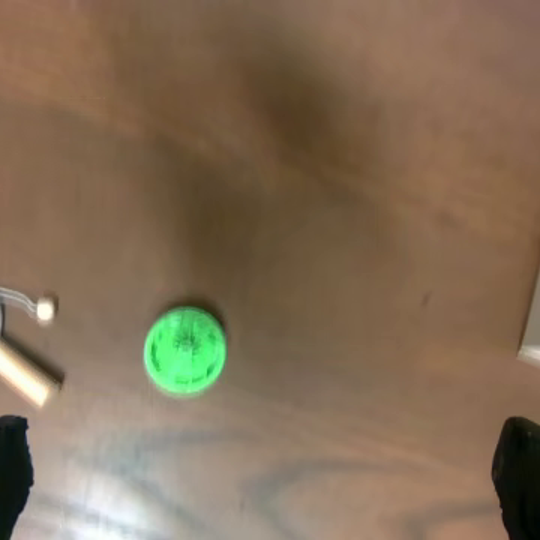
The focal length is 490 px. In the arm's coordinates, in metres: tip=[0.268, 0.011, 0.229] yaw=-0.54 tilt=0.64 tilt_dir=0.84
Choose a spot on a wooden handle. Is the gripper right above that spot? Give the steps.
Wooden handle: at (3, 360)
Going straight down, the gripper lands at: (203, 383)
Error right in the picture: about -0.125 m
Error up in the picture: about 0.012 m
Picture right, in the arm's axes = (cos(yaw), sin(yaw)) = (cos(-0.54), sin(-0.54)) = (0.858, -0.514)
Picture up, in the arm's axes = (-sin(yaw), cos(yaw)) = (0.514, 0.858)
Move = error right * picture right + error up * picture up = -0.125 * (0.858, -0.514) + 0.012 * (0.514, 0.858) = (-0.101, 0.075) m
Target = tip + move = (0.268, 0.011) + (-0.101, 0.075) = (0.167, 0.086) m
Distance to move = sqrt((-0.101)^2 + 0.075^2) = 0.126 m
Lined up (within 0.02 m)? 0.126 >= 0.02, so no
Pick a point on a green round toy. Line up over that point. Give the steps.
Green round toy: at (183, 354)
Going straight down, the gripper lands at: (203, 383)
Error right in the picture: about -0.013 m
Error up in the picture: about 0.018 m
Picture right, in the arm's axes = (cos(yaw), sin(yaw)) = (cos(-0.54), sin(-0.54)) = (0.858, -0.514)
Picture up, in the arm's axes = (-sin(yaw), cos(yaw)) = (0.514, 0.858)
Move = error right * picture right + error up * picture up = -0.013 * (0.858, -0.514) + 0.018 * (0.514, 0.858) = (-0.002, 0.022) m
Target = tip + move = (0.268, 0.011) + (-0.002, 0.022) = (0.266, 0.033) m
Distance to move = sqrt((-0.002)^2 + 0.022^2) = 0.022 m
Lined up to begin with (within 0.02 m)? 0.022 >= 0.02, so no
